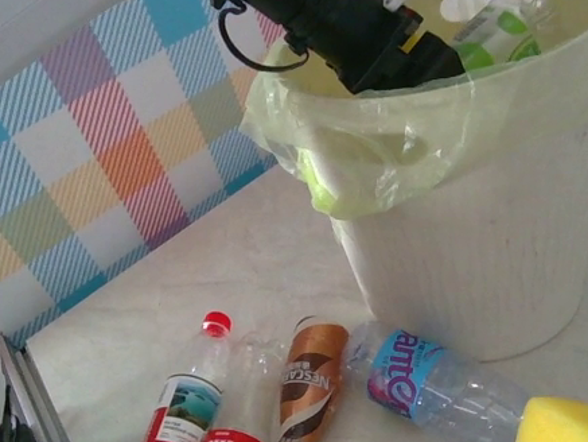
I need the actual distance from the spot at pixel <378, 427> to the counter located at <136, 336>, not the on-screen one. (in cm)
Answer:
34.6 centimetres
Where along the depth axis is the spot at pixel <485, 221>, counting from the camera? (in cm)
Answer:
39.3 centimetres
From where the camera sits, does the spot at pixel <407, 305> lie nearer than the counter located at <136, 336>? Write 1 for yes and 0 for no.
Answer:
1
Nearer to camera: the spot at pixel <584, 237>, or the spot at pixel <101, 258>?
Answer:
the spot at pixel <584, 237>
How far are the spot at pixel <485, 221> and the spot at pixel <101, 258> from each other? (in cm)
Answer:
63.5 centimetres
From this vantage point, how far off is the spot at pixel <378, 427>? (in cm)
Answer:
49.1 centimetres
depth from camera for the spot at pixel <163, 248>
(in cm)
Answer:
82.3 centimetres
